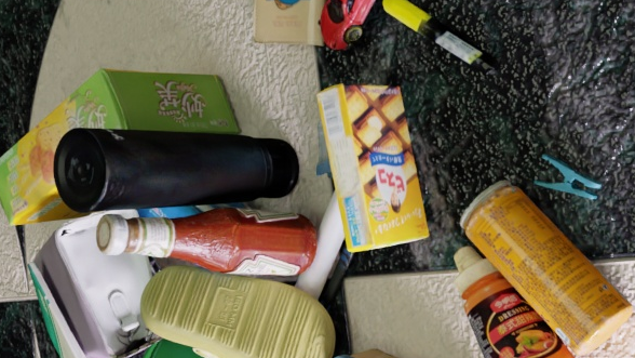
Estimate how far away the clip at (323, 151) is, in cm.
92.7
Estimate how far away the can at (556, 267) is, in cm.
78.7
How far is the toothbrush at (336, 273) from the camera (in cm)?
93.6
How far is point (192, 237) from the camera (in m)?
0.848
